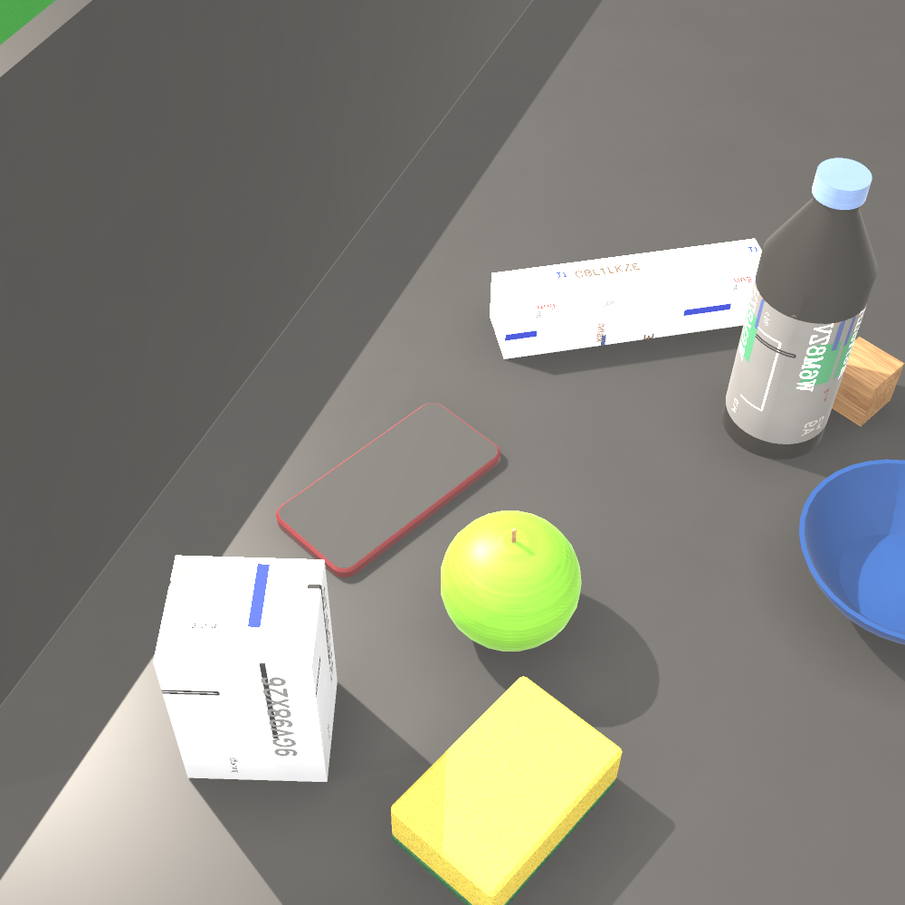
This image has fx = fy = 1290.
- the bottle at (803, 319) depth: 0.75 metres
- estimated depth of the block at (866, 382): 0.84 metres
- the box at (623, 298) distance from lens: 0.88 metres
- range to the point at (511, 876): 0.62 metres
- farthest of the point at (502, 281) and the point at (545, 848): The point at (502, 281)
